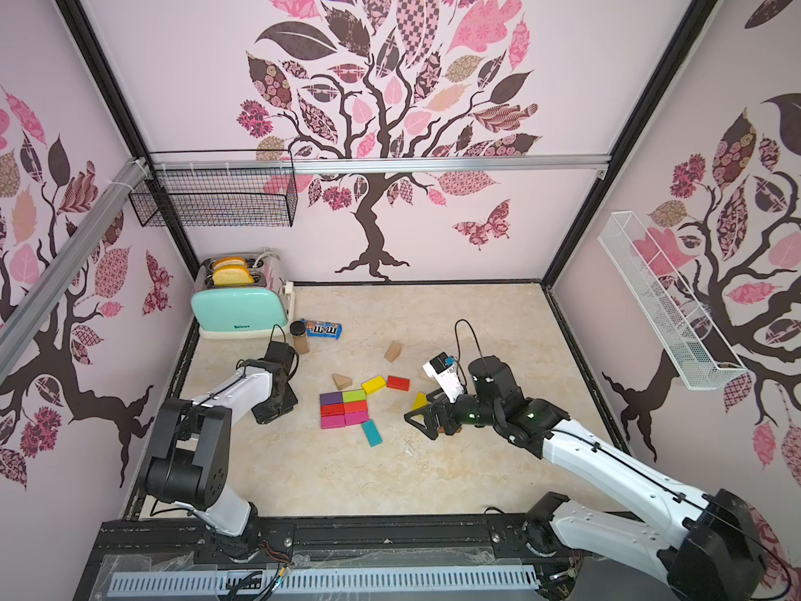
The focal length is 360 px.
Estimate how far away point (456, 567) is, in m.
0.727
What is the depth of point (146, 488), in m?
0.459
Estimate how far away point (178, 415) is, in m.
0.479
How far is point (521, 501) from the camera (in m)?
0.805
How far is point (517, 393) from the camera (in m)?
0.620
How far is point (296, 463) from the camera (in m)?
0.865
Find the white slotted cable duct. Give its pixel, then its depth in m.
(521, 574), 0.716 m
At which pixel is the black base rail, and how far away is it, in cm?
(536, 541), 66.9 cm
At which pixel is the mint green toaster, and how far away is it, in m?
(239, 293), 0.970 m
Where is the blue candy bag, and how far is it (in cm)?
(317, 328), 110.0 cm
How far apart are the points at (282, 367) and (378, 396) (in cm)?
34.4
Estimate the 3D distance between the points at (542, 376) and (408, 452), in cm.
44.2
